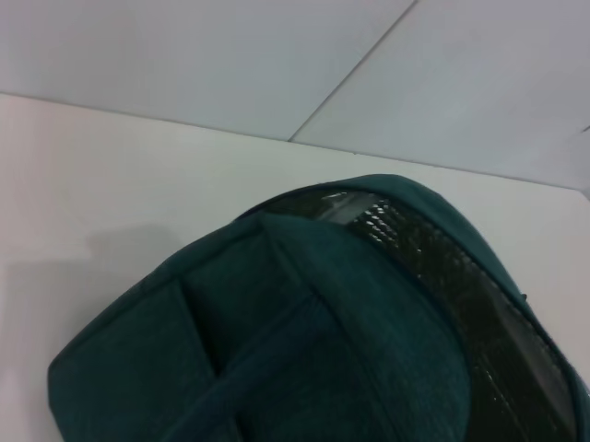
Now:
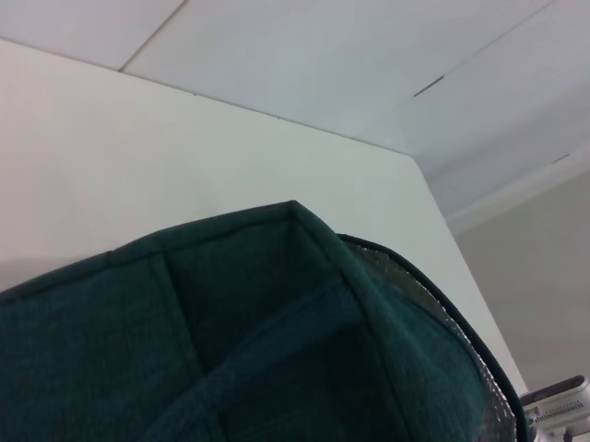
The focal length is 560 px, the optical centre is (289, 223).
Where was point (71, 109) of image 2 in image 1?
[250, 183]
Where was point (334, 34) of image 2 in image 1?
[497, 83]
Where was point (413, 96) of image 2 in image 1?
[583, 131]
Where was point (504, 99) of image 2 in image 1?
out of view
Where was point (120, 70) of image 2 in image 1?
[289, 140]
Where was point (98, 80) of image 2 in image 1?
[271, 152]
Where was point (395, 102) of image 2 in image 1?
[563, 139]
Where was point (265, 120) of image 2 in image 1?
[422, 170]
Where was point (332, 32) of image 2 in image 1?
[495, 82]
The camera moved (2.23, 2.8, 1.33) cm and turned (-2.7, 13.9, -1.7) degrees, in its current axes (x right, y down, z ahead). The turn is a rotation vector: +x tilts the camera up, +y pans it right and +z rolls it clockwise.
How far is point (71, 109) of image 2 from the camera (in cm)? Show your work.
Match in image 1: (250, 183)
Lens distortion: small
Without the rotation = (250, 183) rotated by (2.7, -13.9, 1.7) degrees = (109, 150)
Disparity in y = 150 - 109 = 41 px
Pixels from centre = 150 - 223 = -73 px
Depth = (focal length * move down - pixels from centre * move ahead) / disparity = (560 * 2.8 - (-73) * 1.33) / 41 = (1568 - (-97.09)) / 41 = 1665.09 / 41 = 40.6 cm
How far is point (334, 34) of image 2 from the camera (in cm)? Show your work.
Match in image 1: (497, 83)
Lens distortion: small
Without the rotation = (497, 83) rotated by (2.7, -13.9, 1.7) degrees = (358, 68)
Disparity in y = 68 - 34 = 34 px
Pixels from centre = 68 - 223 = -155 px
Depth = (focal length * move down - pixels from centre * move ahead) / disparity = (560 * 2.8 - (-155) * 1.33) / 34 = (1568 - (-206.15)) / 34 = 1774.15 / 34 = 52.2 cm
